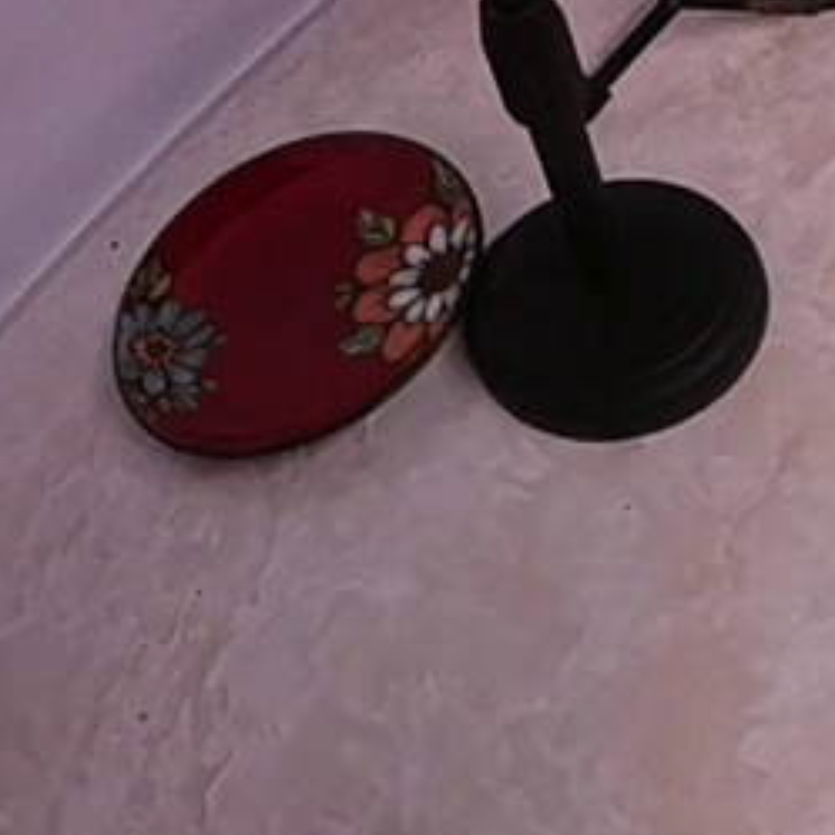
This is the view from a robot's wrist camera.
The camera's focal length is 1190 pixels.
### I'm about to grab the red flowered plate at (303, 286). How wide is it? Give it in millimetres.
approximately 160 millimetres

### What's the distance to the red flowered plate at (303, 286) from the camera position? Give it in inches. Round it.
approximately 18 inches

